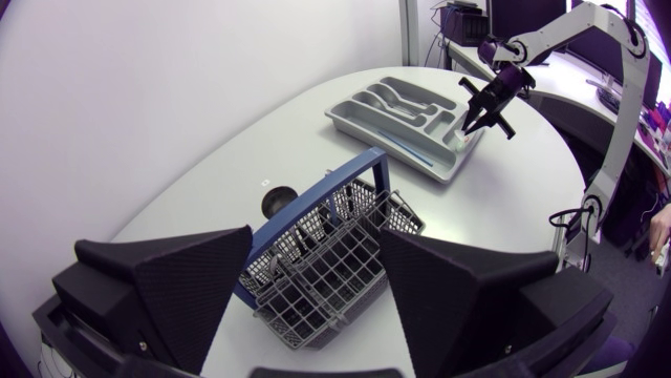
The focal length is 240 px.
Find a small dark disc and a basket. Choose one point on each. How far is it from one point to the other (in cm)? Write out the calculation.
Small dark disc: pixel (279, 196), depth ≈ 23.9 cm
Basket: pixel (336, 236), depth ≈ 28.0 cm
Offset in the image plane ≈ 8.0 cm
Depth offset = 28.0 − 23.9 = 4.1 cm
Distance = √(offset in the image plane² + depth offset²) = √(8.0² + 4.1²) = 9.0 cm
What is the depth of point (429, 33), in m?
1.215
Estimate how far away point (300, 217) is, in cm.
20.3
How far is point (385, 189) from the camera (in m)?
0.293
